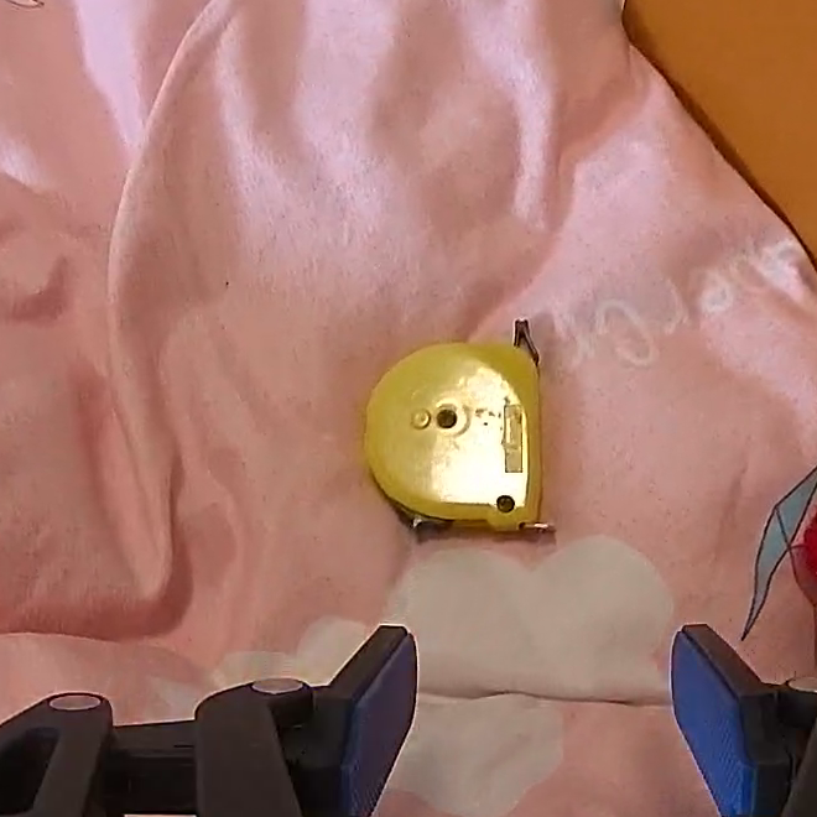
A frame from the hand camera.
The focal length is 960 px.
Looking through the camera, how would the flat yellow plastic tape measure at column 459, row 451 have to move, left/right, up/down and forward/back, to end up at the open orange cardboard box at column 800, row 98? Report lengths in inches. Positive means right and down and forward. 4.0, -4.3, 0.4
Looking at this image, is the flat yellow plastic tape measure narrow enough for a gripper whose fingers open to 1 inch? No.
